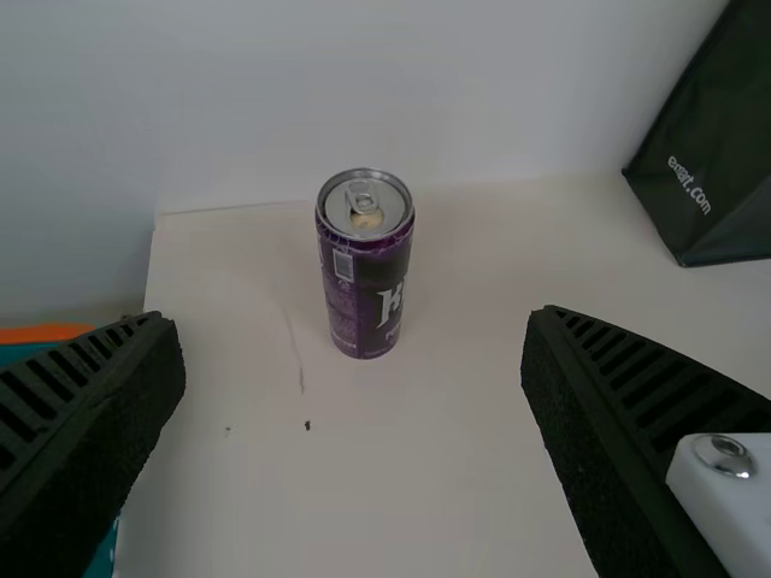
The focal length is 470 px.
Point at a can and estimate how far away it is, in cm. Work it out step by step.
Location: (365, 211)
Edges: (322, 263), (407, 263)
Size in pixels = 407 - 322 = 85 px
True size ≈ 5.1 cm
Depth = focal length × true size / size in pixels = 470 × 5.1 / 85 = 28.2 cm
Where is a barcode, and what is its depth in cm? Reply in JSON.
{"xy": [343, 261], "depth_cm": 26.3}
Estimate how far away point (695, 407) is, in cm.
7.6
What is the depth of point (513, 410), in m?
0.36
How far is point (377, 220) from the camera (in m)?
0.26
